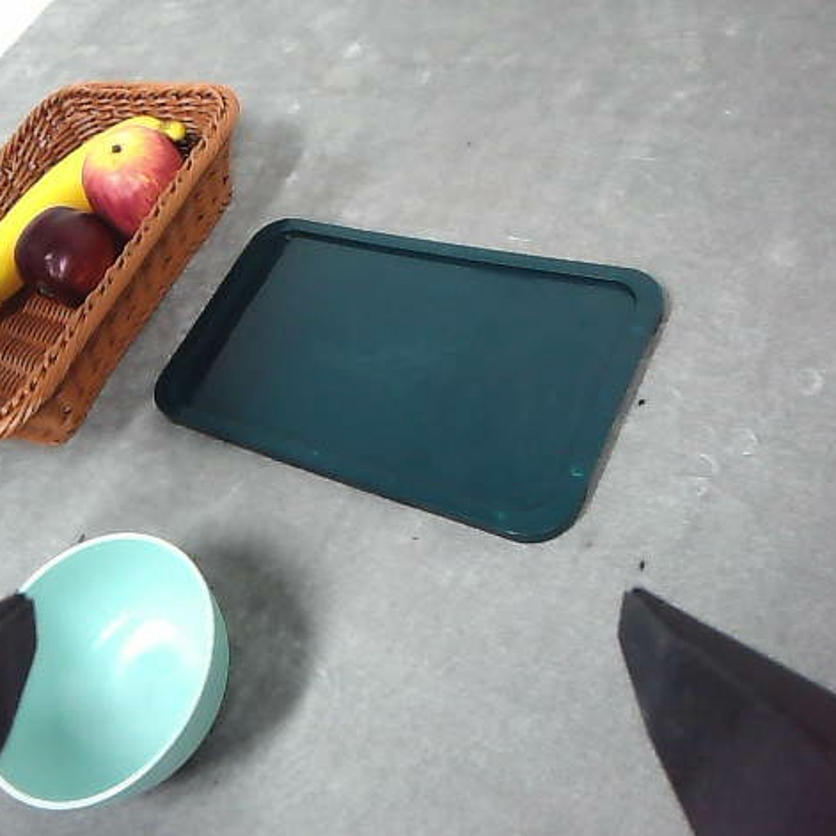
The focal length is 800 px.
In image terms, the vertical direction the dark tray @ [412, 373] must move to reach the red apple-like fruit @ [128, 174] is up.
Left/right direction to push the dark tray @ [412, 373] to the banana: left.
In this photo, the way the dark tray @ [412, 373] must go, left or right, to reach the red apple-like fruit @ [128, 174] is left.
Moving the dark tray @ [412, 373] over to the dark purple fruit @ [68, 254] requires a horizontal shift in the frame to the left.
